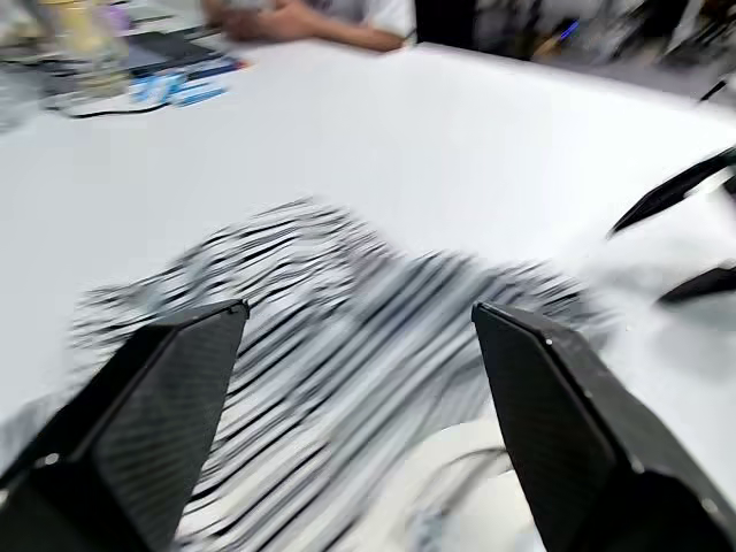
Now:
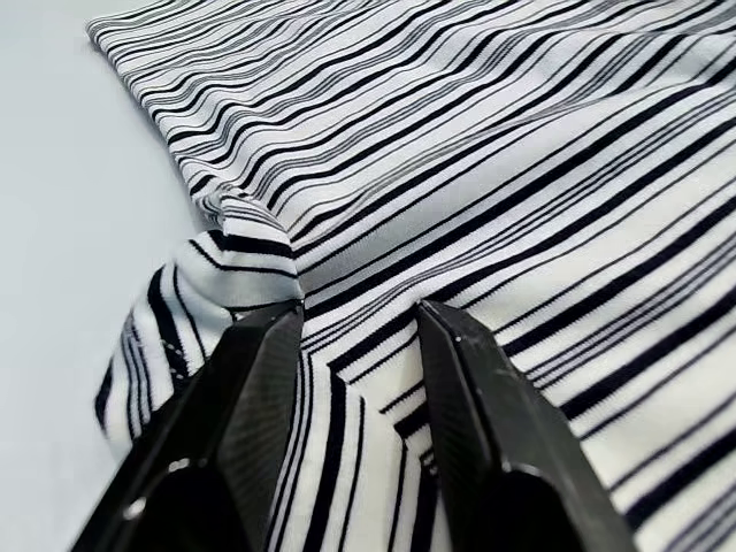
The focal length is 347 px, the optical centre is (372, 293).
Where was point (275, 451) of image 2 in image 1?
on the gripper
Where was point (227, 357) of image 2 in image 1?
on the gripper
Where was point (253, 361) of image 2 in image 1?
on the gripper
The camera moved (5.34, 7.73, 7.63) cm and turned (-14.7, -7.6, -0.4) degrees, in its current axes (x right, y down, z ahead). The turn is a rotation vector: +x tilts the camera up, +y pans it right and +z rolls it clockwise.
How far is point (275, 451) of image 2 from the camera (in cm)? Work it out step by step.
Same point in image 1: it moves with the camera, so can't triangulate
Estimated depth ~ 7.1 cm
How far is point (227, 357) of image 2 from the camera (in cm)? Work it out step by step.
Same point in image 1: it moves with the camera, so can't triangulate
Estimated depth ~ 6.7 cm
